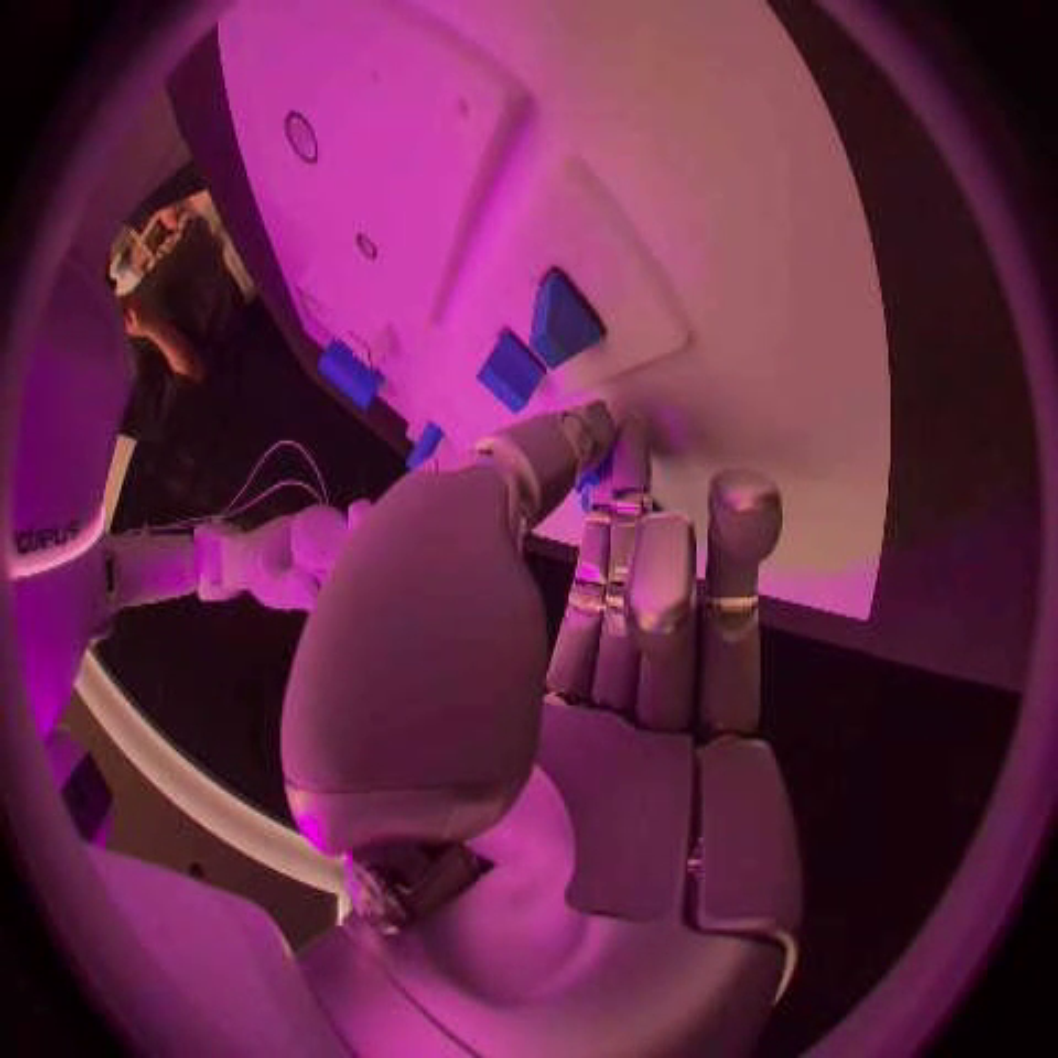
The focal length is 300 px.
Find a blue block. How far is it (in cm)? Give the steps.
Pixel: (567, 325)
Edge pixels: (537, 290), (579, 352)
Apparent size = sqrt((579 - 537)**2 + (352 - 290)**2) = 75 px
Real size ~ 2.0 cm
Distance from the camera = focal length * real size / apparent size = 300 * 2.0 / 75 = 8.0 cm
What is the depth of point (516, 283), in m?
0.092
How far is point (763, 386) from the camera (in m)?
0.073
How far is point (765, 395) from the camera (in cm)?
7.5
